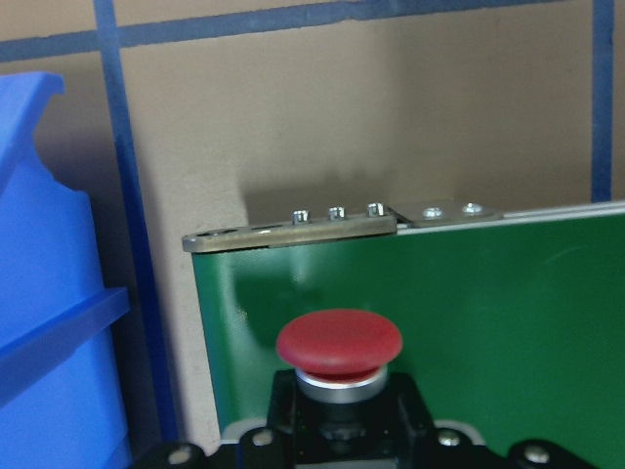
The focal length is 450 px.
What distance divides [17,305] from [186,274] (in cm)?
8.7

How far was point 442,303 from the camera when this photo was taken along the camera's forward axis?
0.562 feet

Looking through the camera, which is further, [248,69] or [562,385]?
[248,69]

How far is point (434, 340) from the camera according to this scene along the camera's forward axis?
0.174m

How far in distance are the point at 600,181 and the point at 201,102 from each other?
0.671 ft

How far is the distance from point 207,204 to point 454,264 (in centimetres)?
13.1

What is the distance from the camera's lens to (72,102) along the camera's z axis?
0.232m

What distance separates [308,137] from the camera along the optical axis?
230mm

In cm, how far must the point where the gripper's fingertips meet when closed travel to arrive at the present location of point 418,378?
3.3

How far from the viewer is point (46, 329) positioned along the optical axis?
178mm

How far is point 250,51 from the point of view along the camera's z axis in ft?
0.735

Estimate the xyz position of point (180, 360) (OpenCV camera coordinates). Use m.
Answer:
(-0.075, 0.069, 0.253)

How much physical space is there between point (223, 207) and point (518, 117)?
15.5 centimetres

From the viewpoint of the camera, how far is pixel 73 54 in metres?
0.227

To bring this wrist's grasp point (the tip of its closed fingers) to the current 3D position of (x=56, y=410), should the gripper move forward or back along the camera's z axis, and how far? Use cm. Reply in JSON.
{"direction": "forward", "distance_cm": 3.1}

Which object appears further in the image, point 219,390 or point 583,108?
point 583,108

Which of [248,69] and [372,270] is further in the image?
[248,69]

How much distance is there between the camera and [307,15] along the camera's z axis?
0.220 m

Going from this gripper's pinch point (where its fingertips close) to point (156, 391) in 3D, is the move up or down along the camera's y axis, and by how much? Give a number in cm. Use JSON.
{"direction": "down", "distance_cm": 3.0}

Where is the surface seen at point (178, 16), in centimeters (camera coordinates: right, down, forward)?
(-6.7, -10.8, 22.3)

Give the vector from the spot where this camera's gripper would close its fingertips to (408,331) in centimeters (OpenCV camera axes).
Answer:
(2.3, -2.1, 1.4)

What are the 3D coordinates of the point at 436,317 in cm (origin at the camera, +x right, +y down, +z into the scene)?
(4.6, 3.1, 17.2)

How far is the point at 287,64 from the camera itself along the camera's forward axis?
0.224m

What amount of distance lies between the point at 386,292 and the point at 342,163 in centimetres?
8.5

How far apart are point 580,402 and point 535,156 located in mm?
116
